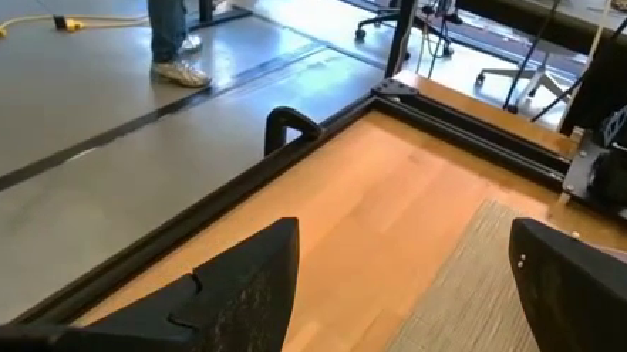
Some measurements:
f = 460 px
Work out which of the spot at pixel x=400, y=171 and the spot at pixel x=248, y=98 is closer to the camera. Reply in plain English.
The spot at pixel x=400, y=171 is nearer.

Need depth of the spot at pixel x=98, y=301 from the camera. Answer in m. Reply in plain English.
0.42 m from the camera.

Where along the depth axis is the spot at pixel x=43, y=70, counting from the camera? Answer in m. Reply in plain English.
That's 2.52 m.

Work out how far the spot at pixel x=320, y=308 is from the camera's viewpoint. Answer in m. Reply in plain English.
Maybe 0.43 m.

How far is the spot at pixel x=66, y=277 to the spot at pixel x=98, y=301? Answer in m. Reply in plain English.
~1.28 m

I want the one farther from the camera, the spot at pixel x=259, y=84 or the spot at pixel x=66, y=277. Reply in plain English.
The spot at pixel x=259, y=84 is the farther one.

